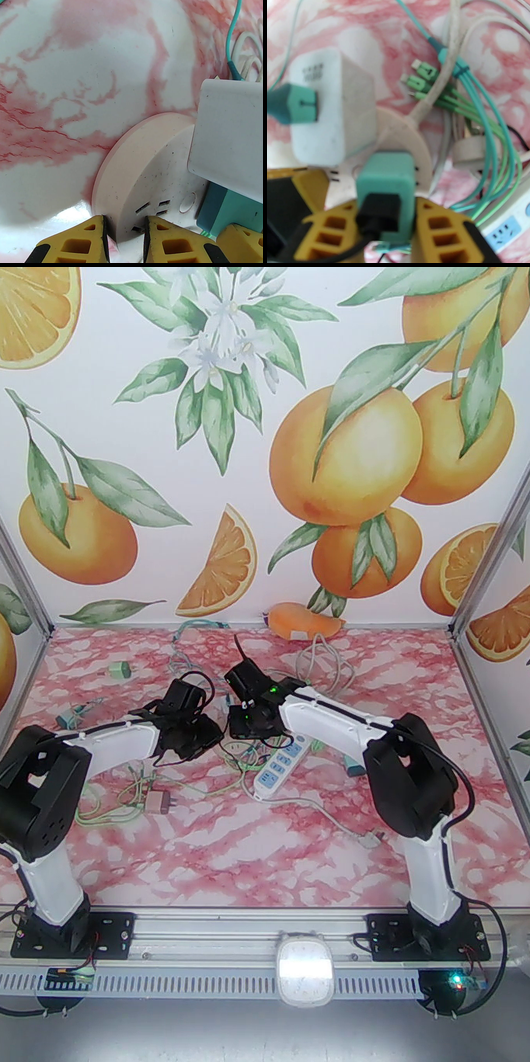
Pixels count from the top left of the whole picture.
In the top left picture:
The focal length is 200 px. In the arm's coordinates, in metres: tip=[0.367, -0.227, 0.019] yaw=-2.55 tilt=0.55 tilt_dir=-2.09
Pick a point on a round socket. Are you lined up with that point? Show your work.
Round socket: pixel (142, 159)
Going straight down, the gripper lands at: (114, 218)
Offset right in the image ≈ 0.010 m
Offset up in the image ≈ 0.034 m
Image right, in the arm's axes = (cos(yaw), sin(yaw)) = (cos(-2.55), sin(-2.55)) = (-0.830, -0.558)
Image up, in the arm's axes = (-sin(yaw), cos(yaw)) = (0.558, -0.830)
Move = offset right · image right + offset up · image up = 0.010 · (-0.830, -0.558) + 0.034 · (0.558, -0.830) = (0.011, -0.034) m
Goal = tip + move = (0.367, -0.227) + (0.011, -0.034) = (0.378, -0.261) m
Distance to move = √(0.011² + (-0.034)²) = 0.036 m
Lined up (within 0.02 m)? 0.036 ≥ 0.02, so no
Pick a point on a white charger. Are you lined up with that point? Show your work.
White charger: pixel (243, 135)
Going straight down, the gripper lands at: (114, 218)
Offset right in the image ≈ 0.032 m
Offset up in the image ≈ 0.050 m
Image right, in the arm's axes = (cos(yaw), sin(yaw)) = (cos(-2.55), sin(-2.55)) = (-0.830, -0.558)
Image up, in the arm's axes = (-sin(yaw), cos(yaw)) = (0.558, -0.830)
Move = offset right · image right + offset up · image up = 0.032 · (-0.830, -0.558) + 0.050 · (0.558, -0.830) = (0.001, -0.059) m
Goal = tip + move = (0.367, -0.227) + (0.001, -0.059) = (0.368, -0.286) m
Distance to move = √(0.001² + (-0.059)²) = 0.059 m
Lined up (within 0.02 m)? 0.059 ≥ 0.02, so no
